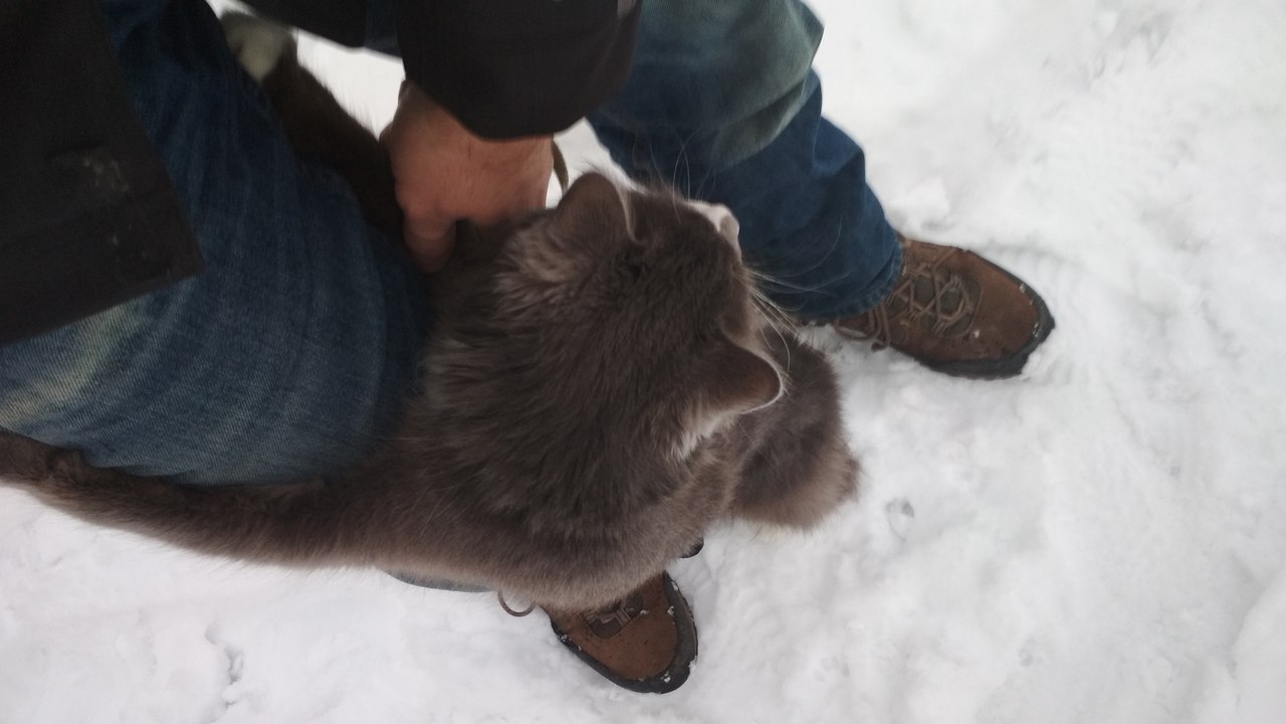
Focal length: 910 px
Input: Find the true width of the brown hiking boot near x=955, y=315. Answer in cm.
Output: 11.4 cm
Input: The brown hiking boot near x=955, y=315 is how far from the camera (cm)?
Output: 82.6 cm
